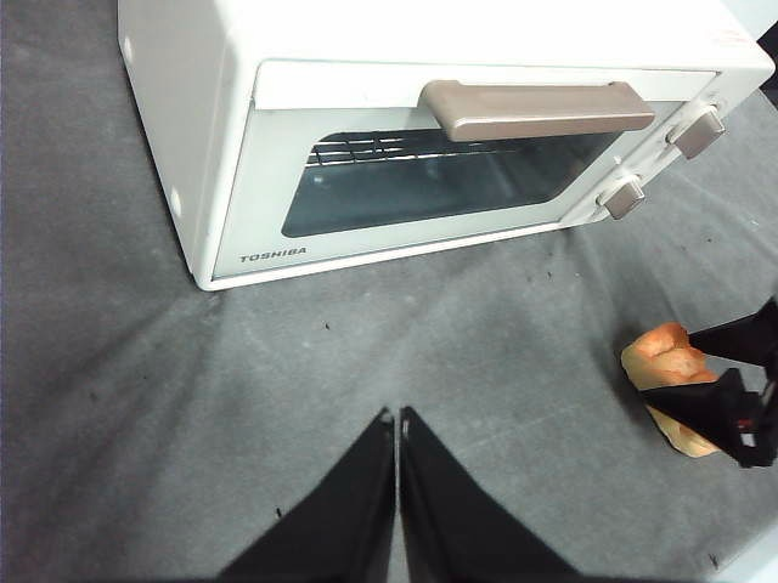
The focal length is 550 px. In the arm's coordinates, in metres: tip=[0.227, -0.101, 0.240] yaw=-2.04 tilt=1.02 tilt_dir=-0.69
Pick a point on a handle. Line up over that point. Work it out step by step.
Handle: at (474, 112)
Where the gripper would land: (263, 579)
Gap right in the picture: about 0.043 m
Gap up in the picture: about 0.155 m
Picture right, in the arm's axes = (cos(yaw), sin(yaw)) = (cos(-2.04), sin(-2.04)) = (-0.452, -0.892)
Picture up, in the arm's axes = (-sin(yaw), cos(yaw)) = (0.892, -0.452)
Move = gap right * picture right + gap up * picture up = 0.043 * (-0.452, -0.892) + 0.155 * (0.892, -0.452) = (0.119, -0.108) m
New position = tip + move = (0.227, -0.101) + (0.119, -0.108) = (0.346, -0.209) m
Length of the move = sqrt(0.119^2 + (-0.108)^2) = 0.161 m
Lined up before the move (within 0.02 m)? 0.161 >= 0.02, so no
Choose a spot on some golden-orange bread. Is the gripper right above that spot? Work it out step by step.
Golden-orange bread: at (660, 358)
Where the gripper would land: (263, 579)
Gap right in the picture: about 0.283 m
Gap up in the picture: about 0.161 m
Picture right, in the arm's axes = (cos(yaw), sin(yaw)) = (cos(-2.04), sin(-2.04)) = (-0.452, -0.892)
Picture up, in the arm's axes = (-sin(yaw), cos(yaw)) = (0.892, -0.452)
Move = gap right * picture right + gap up * picture up = 0.283 * (-0.452, -0.892) + 0.161 * (0.892, -0.452) = (0.016, -0.325) m
New position = tip + move = (0.227, -0.101) + (0.016, -0.325) = (0.243, -0.426) m
Length of the move = sqrt(0.016^2 + (-0.325)^2) = 0.325 m
Lined up (within 0.02 m)? 0.325 >= 0.02, so no
